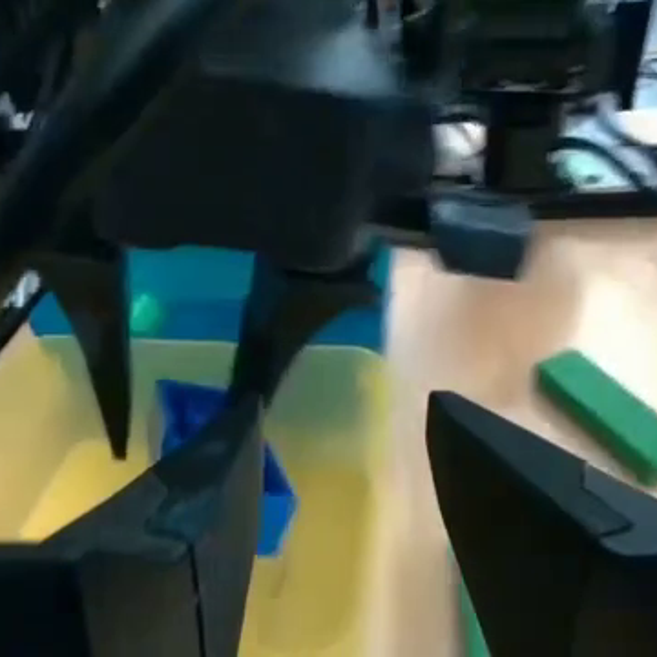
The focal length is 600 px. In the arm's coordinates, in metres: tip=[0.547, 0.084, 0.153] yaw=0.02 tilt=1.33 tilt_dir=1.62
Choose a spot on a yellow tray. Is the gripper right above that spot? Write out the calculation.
Yellow tray: at (70, 482)
Spot straight below the gripper: below the image
Error right in the image ≈ -0.145 m
Error up in the image ≈ 0.129 m
Image right, in the arm's axes = (cos(yaw), sin(yaw)) = (cos(0.02), sin(0.02)) = (1.000, 0.020)
Image up, in the arm's axes = (-sin(yaw), cos(yaw)) = (-0.020, 1.000)
Move = error right × image right + error up × image up = -0.145 × (1.000, 0.020) + 0.129 × (-0.020, 1.000) = (-0.148, 0.126) m
New position = tip + move = (0.547, 0.084) + (-0.148, 0.126) = (0.399, 0.210) m
Distance to move = √((-0.148)² + 0.126²) = 0.194 m
Lined up (within 0.02 m)? 0.194 ≥ 0.02, so no
